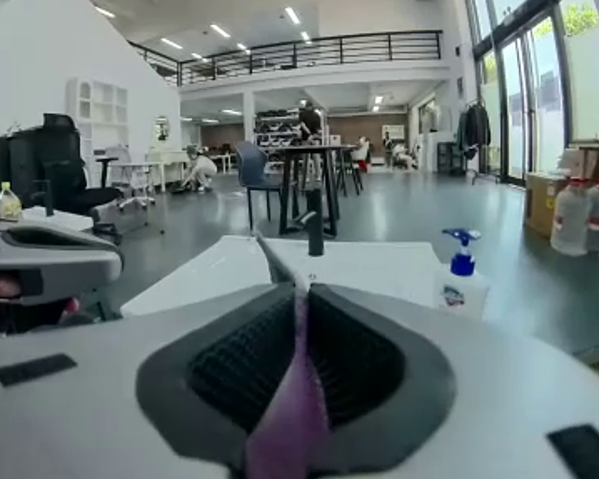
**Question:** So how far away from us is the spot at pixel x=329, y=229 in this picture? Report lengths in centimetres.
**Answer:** It's 208.5 cm away.

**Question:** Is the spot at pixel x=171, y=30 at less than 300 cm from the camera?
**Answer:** no

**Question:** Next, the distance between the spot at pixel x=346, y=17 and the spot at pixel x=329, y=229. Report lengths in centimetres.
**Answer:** Looks like 599.3 cm.

